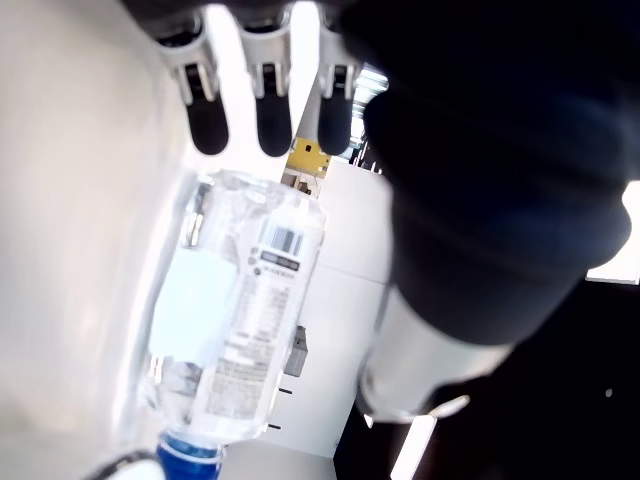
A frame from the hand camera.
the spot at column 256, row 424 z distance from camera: 15.5 cm
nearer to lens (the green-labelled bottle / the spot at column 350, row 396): not found
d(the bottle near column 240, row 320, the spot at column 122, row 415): 7.1 cm
